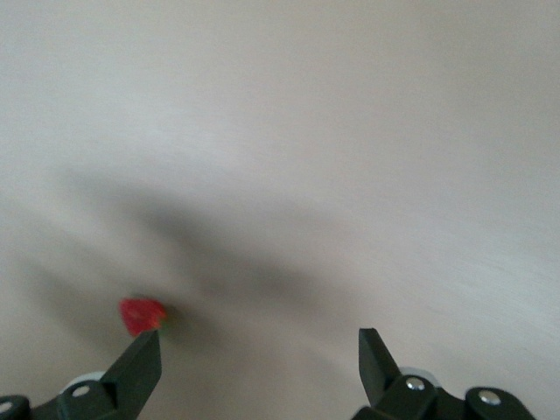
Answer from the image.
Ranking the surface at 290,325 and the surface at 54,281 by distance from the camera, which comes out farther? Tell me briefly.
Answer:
The farther one is the surface at 54,281.
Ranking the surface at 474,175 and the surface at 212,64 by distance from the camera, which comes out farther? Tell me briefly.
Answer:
The farther one is the surface at 212,64.
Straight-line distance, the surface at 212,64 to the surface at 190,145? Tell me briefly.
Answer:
About 0.069 m apart.
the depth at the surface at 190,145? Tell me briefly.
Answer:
0.274 m, roughly.
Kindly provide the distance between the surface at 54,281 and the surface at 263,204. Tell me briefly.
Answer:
It's about 0.198 m.
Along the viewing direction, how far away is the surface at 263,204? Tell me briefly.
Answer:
Somewhere near 0.258 m.
